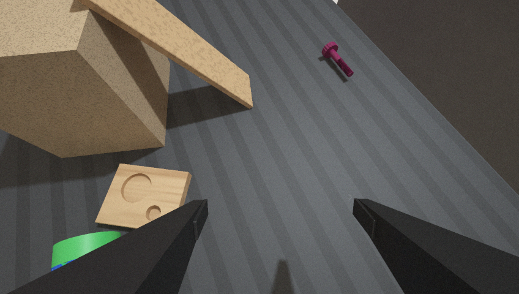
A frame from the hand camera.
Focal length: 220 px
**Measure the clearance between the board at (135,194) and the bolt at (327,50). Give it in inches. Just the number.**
8.1

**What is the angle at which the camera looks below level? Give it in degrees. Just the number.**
65

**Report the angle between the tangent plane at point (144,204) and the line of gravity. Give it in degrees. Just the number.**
90

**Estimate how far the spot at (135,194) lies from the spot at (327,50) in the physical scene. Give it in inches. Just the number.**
10.3

